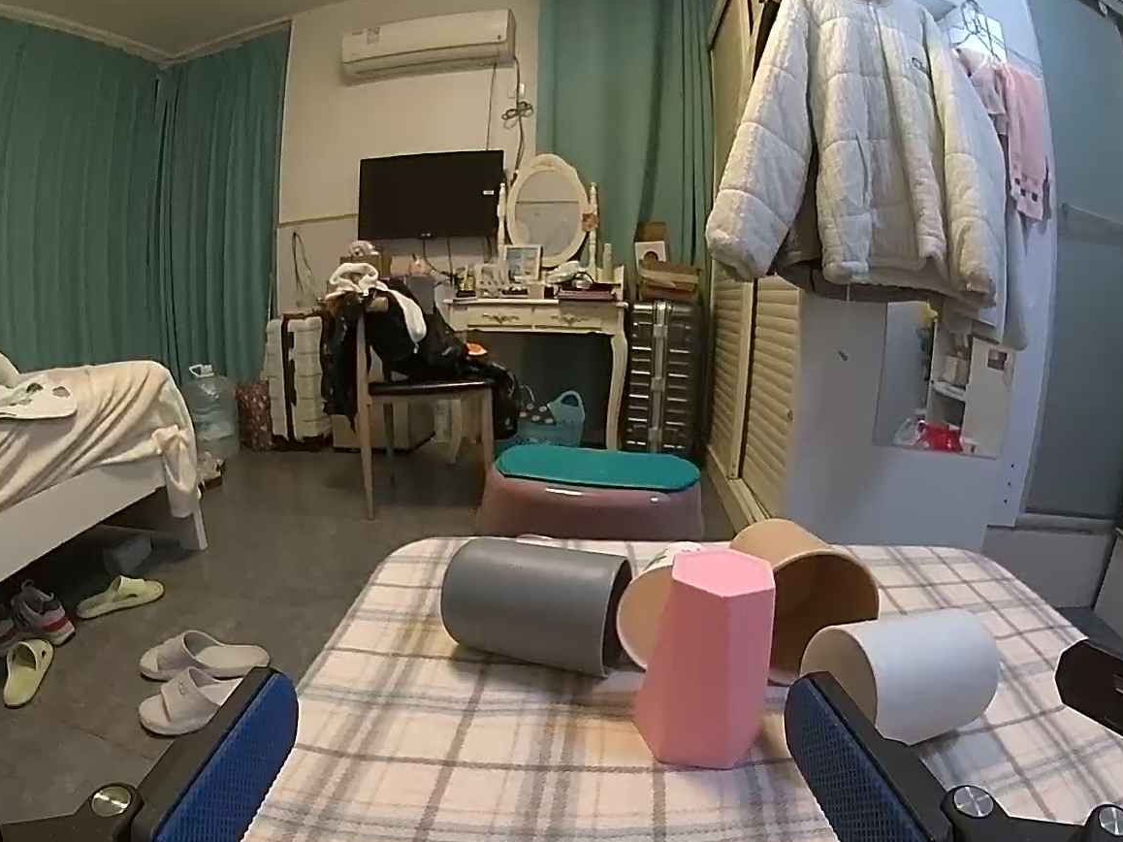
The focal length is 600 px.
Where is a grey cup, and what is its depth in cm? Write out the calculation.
Pixel: (533, 603)
Endpoints: (526, 664), (542, 544)
Apparent span = √((542 - 526)² + (664 - 544)²) = 121 px
Actual span ≈ 7.0 cm
Depth = focal length · actual span / apparent span = 600 · 7.0 / 121 = 34.7 cm
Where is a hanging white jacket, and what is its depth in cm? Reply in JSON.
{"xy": [851, 133], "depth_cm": 84.2}
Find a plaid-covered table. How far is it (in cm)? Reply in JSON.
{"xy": [543, 831], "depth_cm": 23.1}
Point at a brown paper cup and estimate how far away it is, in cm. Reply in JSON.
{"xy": [813, 584], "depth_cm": 36.7}
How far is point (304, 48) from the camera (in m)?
2.440
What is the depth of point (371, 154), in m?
2.615
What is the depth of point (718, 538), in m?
1.860
